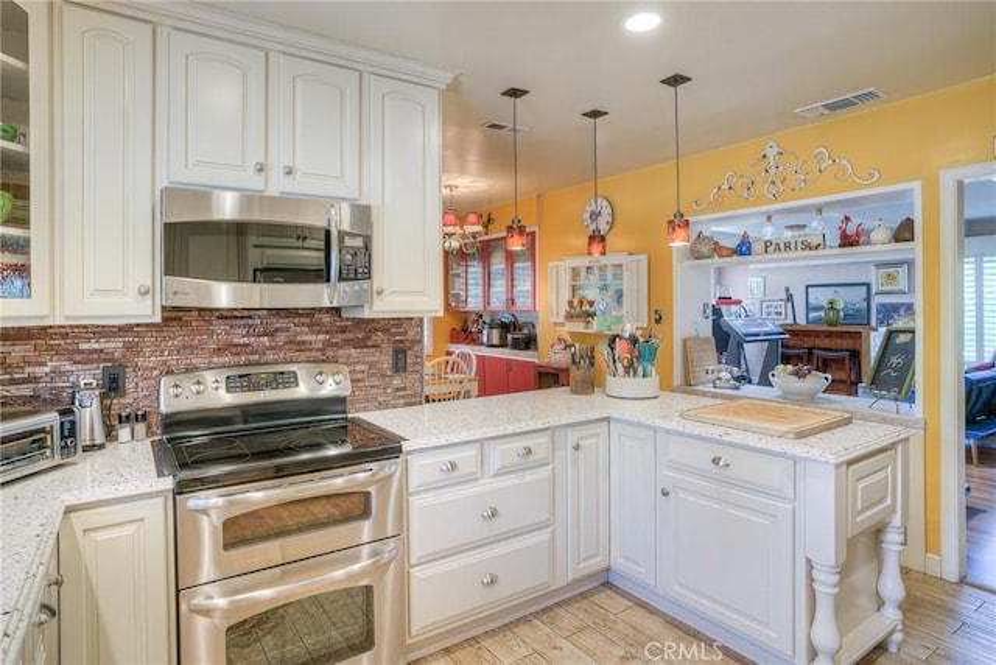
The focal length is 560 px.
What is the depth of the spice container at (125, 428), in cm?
205.9
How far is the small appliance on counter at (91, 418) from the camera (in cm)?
194.0
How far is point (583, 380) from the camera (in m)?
2.98
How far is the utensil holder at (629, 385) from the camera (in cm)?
287.9
